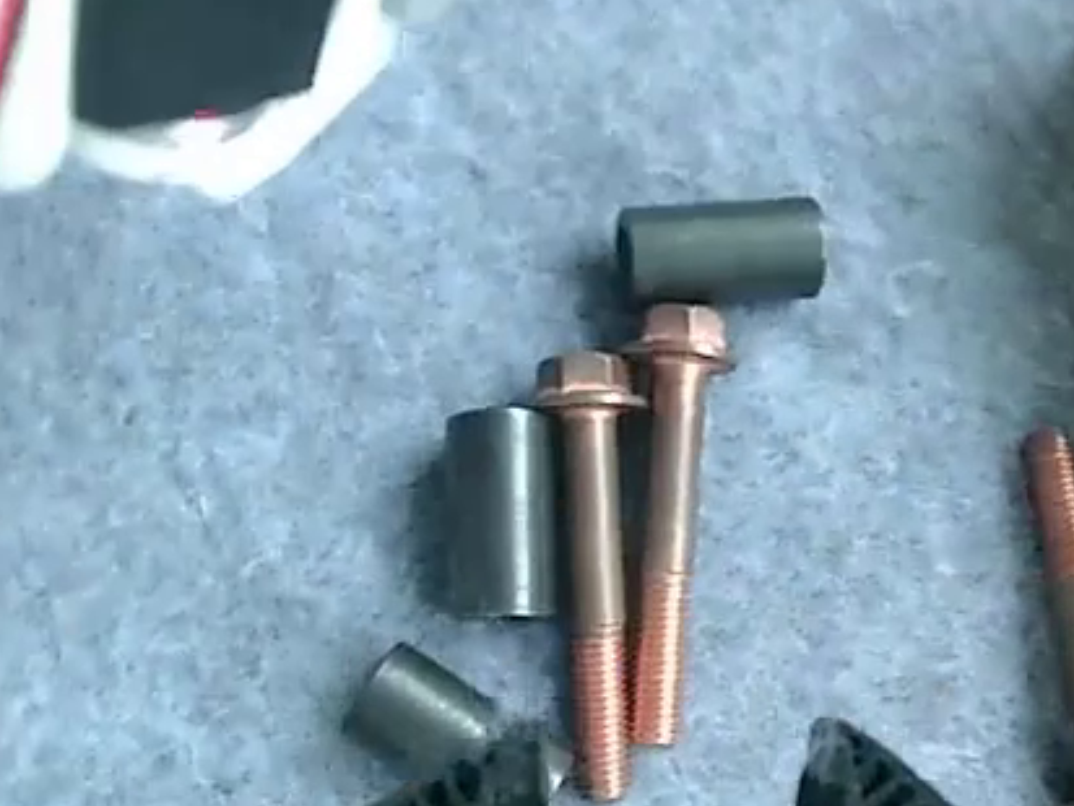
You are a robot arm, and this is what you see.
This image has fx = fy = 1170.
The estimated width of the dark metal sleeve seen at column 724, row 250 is 1.7cm.
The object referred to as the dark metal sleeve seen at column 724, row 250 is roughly 3.5cm long.
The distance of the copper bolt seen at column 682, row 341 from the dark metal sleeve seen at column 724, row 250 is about 1.8cm.
